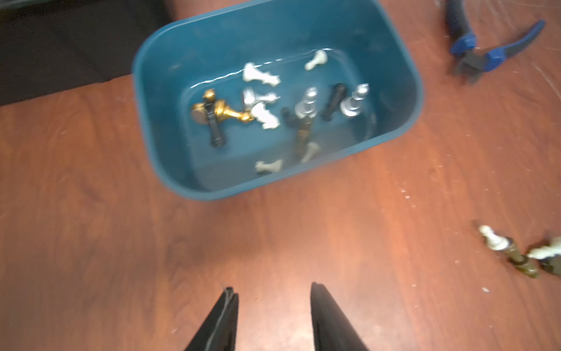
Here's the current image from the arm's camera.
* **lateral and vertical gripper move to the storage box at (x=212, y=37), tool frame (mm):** left 67; up 118
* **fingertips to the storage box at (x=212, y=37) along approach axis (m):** 0.180
